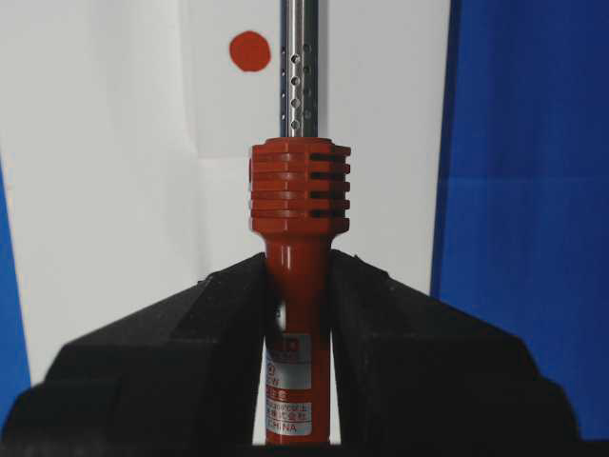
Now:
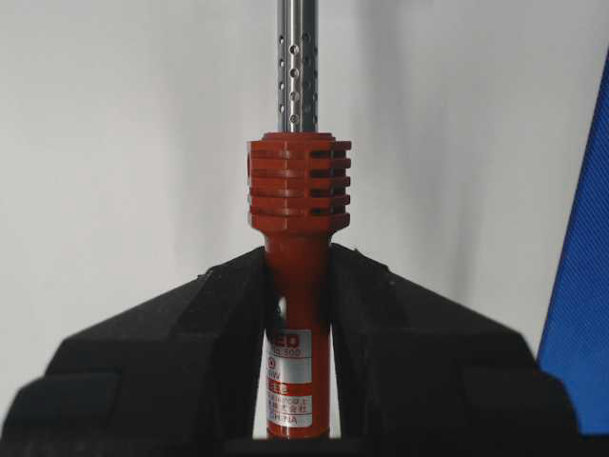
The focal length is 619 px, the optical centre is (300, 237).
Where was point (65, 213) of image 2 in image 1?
[109, 290]
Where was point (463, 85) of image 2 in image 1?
[363, 204]
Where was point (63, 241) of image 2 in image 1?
[106, 308]
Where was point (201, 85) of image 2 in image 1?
[199, 207]
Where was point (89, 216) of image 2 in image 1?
[125, 291]
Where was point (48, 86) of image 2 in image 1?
[104, 210]
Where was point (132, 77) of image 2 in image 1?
[157, 204]
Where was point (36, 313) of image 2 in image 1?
hidden
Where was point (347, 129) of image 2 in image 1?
hidden
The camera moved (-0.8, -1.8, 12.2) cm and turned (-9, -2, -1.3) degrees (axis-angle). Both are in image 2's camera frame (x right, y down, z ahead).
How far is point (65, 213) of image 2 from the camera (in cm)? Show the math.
Match in image 1: (109, 290)
Lens distortion: small
Corrected for the turn = (109, 290) rotated by (9, 2, 1.3) degrees = (133, 188)
Parallax in x = 133 - 65 = 68 px
Pixels from centre = 133 - 300 = -167 px
Depth = (focal length * move right - pixels from centre * move ahead) / parallax = (619 * (-0.8) - (-167) * 12.2) / 68 = (-495.2 - (-2037.4)) / 68 = 1542.2 / 68 = 22.7 cm
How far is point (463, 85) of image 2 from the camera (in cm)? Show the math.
Match in image 1: (363, 204)
Lens distortion: small
Corrected for the turn = (363, 204) rotated by (9, 2, 1.3) degrees = (388, 106)
Parallax in x = 388 - 463 = -75 px
Pixels from centre = 388 - 300 = 88 px
Depth = (focal length * move right - pixels from centre * move ahead) / parallax = (619 * (-0.8) - 88 * 12.2) / (-75) = (-495.2 - 1073.6) / (-75) = -1568.8 / (-75) = 20.9 cm
